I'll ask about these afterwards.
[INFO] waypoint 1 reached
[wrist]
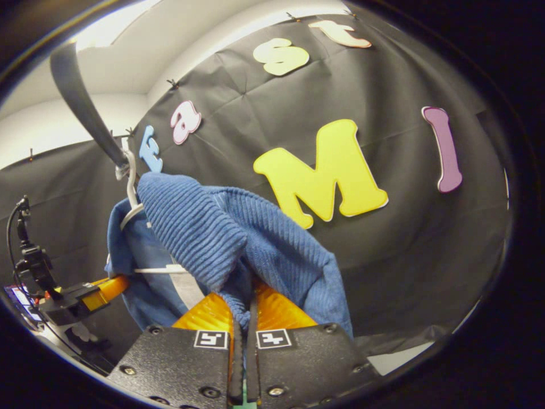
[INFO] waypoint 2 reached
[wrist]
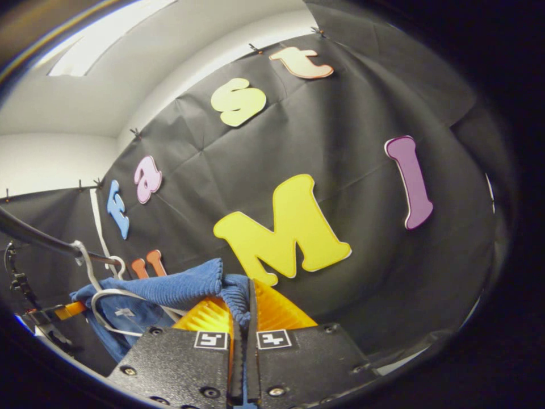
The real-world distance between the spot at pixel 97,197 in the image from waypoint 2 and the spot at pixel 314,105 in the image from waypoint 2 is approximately 1.41 m.
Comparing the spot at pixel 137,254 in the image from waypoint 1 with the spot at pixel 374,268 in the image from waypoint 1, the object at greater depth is the spot at pixel 374,268 in the image from waypoint 1.
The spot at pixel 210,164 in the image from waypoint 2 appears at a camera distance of 0.60 m.
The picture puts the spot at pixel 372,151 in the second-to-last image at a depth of 0.43 m.
